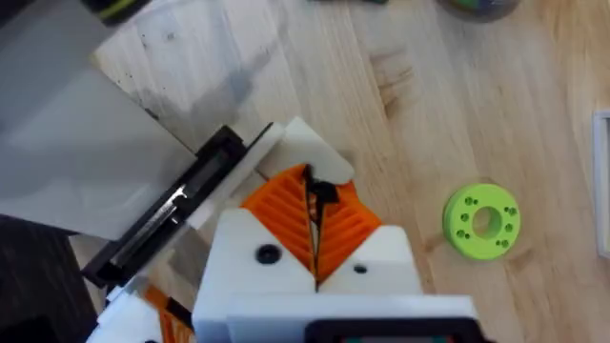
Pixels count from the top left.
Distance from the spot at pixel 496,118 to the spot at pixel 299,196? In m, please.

A straight line from the spot at pixel 299,196 to the spot at pixel 496,118 would be 0.339 m long.

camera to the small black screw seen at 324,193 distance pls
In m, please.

The estimated depth of the small black screw seen at 324,193 from the camera is 0.182 m.

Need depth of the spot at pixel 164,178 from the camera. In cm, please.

In camera coordinates, the spot at pixel 164,178 has a depth of 16.8 cm.

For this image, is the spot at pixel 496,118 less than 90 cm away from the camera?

Yep.

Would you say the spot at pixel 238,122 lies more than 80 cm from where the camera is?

Nope.

